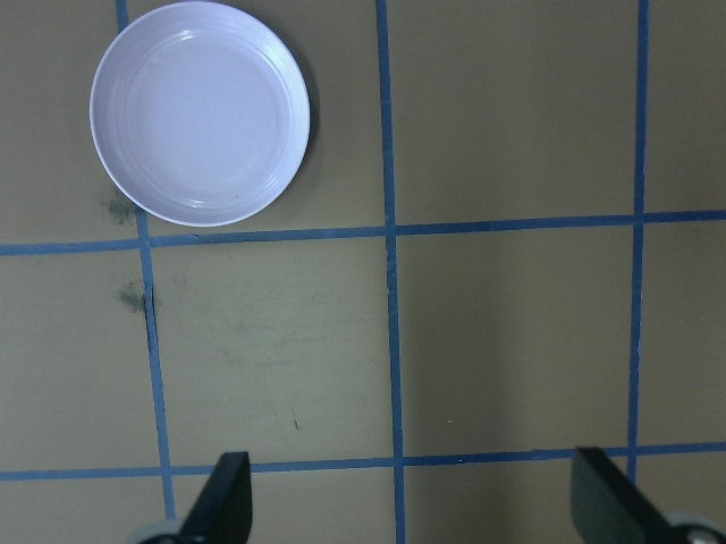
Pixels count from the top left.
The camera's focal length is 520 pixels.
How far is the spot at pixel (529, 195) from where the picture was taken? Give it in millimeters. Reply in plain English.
504 mm or so.
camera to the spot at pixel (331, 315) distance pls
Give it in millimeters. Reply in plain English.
Roughly 519 mm from the viewpoint.
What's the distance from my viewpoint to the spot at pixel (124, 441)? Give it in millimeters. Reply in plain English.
The camera is 537 mm from the spot at pixel (124, 441).
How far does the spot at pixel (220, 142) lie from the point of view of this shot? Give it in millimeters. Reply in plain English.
496 mm from the camera.
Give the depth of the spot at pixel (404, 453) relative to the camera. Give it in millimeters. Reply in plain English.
Depth: 537 mm.
